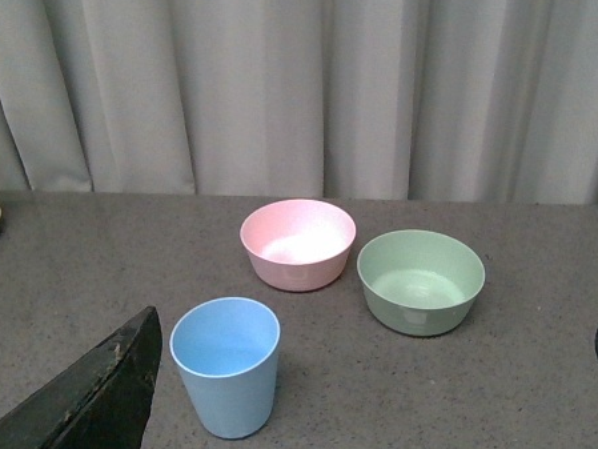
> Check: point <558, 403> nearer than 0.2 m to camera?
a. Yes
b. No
b
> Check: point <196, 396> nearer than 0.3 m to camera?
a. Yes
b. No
b
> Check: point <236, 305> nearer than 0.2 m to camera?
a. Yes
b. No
b
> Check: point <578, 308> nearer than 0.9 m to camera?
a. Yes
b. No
a
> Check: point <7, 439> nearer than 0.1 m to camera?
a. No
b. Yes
b
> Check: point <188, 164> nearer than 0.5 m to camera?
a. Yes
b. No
b
